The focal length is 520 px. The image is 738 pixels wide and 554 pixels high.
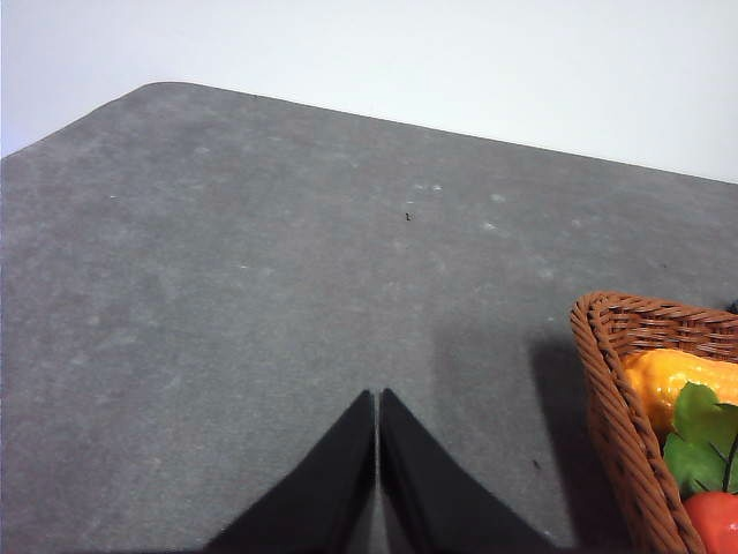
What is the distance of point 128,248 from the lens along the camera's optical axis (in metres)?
0.37

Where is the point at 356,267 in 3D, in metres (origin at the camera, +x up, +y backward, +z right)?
(0.007, -0.399, -0.021)

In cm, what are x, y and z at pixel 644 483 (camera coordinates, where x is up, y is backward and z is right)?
(-7.4, -19.0, 9.4)

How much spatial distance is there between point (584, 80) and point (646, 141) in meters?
0.13

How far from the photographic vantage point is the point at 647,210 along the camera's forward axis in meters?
0.60

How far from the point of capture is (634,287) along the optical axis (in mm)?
445

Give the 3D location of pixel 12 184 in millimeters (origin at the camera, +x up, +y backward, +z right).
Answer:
(72, -410, -290)

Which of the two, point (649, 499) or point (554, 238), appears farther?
point (554, 238)

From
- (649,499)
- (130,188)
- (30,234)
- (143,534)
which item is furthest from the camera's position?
(130,188)

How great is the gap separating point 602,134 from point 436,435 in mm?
598

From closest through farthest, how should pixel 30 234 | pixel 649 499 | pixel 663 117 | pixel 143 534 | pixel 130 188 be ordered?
pixel 649 499 < pixel 143 534 < pixel 30 234 < pixel 130 188 < pixel 663 117

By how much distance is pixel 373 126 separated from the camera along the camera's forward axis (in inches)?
27.33

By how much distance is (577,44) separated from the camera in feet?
2.19

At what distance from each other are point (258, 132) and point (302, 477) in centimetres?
56.9

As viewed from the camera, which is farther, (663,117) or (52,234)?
(663,117)

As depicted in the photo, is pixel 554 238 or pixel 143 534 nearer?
pixel 143 534

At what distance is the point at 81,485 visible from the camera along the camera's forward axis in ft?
0.72

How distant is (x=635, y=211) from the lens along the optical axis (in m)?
0.59

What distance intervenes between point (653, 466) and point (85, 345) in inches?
10.96

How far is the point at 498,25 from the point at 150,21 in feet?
1.47

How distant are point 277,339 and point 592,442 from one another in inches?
7.41

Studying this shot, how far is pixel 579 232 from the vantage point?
0.52m

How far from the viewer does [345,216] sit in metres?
0.47
